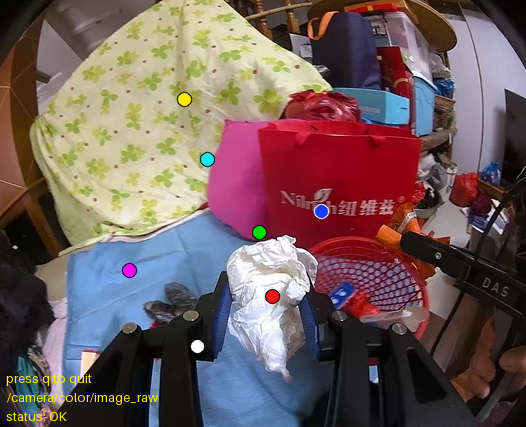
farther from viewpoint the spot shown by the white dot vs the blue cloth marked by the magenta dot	the blue cloth marked by the magenta dot
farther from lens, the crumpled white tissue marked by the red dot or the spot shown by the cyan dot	the spot shown by the cyan dot
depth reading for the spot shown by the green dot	593 mm
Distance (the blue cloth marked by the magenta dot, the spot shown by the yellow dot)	794 mm
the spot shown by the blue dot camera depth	424 mm
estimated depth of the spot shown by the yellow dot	836 mm
